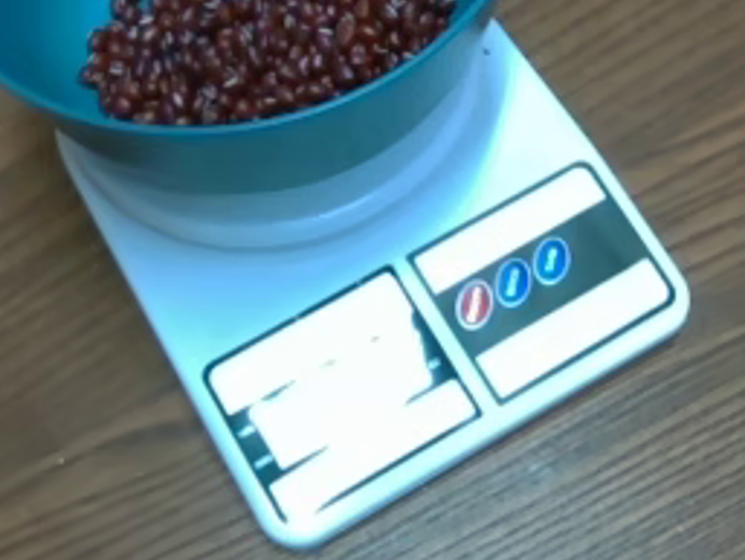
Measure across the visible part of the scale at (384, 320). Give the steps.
Physical size ≈ 15.0 cm
Edges: (169, 353), (571, 122)
Apparent size = √((571 − 169)² + (353 − 122)²) = 464 px
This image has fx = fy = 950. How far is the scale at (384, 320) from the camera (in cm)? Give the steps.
Depth = focal length × physical size ÷ apparent size = 950 × 15.0 ÷ 464 = 30.7 cm
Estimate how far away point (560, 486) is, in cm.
29.3
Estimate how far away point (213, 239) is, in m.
0.290
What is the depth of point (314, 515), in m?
0.277
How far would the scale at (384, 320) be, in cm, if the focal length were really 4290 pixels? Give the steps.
Depth = focal length × physical size ÷ apparent size = 4290 × 15.0 ÷ 464 = 138.7 cm
